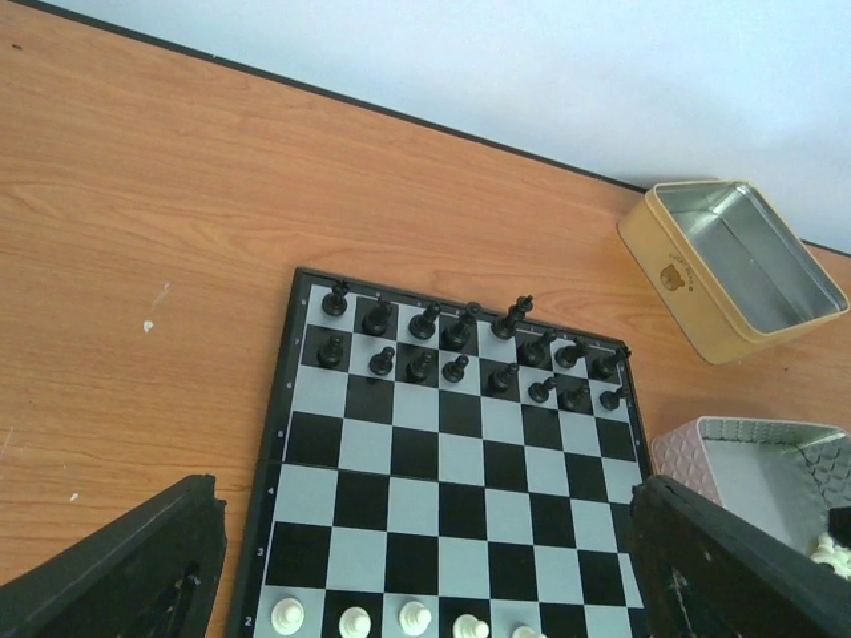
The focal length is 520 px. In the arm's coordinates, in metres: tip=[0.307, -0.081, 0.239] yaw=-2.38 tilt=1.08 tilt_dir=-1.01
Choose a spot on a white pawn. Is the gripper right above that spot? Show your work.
White pawn: at (287, 614)
Going straight down, the gripper lands at: (283, 617)
Gap right in the image: about 0.002 m
Gap up in the image: about 0.002 m
Image right, in the arm's axes = (cos(yaw), sin(yaw)) = (cos(-2.38), sin(-2.38)) = (-0.724, -0.690)
Image up, in the arm's axes = (-sin(yaw), cos(yaw)) = (0.690, -0.724)
Move = gap right * image right + gap up * image up = 0.002 * (-0.724, -0.690) + 0.002 * (0.690, -0.724) = (0.000, -0.003) m
Target = tip + move = (0.307, -0.081) + (0.000, -0.003) = (0.307, -0.084) m
Distance to move = sqrt(0.000^2 + (-0.003)^2) = 0.003 m
Lined up (within 0.02 m)? 0.003 < 0.02, so yes
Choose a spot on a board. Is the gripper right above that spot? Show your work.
Board: at (462, 497)
Going straight down, the gripper lands at: (283, 617)
Gap right in the image: about 0.099 m
Gap up in the image: about 0.071 m
Image right, in the arm's axes = (cos(yaw), sin(yaw)) = (cos(-2.38), sin(-2.38)) = (-0.724, -0.690)
Image up, in the arm's axes = (-sin(yaw), cos(yaw)) = (0.690, -0.724)
Move = gap right * image right + gap up * image up = 0.099 * (-0.724, -0.690) + 0.071 * (0.690, -0.724) = (-0.023, -0.120) m
Target = tip + move = (0.307, -0.081) + (-0.023, -0.120) = (0.284, -0.201) m
Distance to move = sqrt((-0.023)^2 + (-0.120)^2) = 0.122 m
Lined up (within 0.02 m)? 0.122 >= 0.02, so no
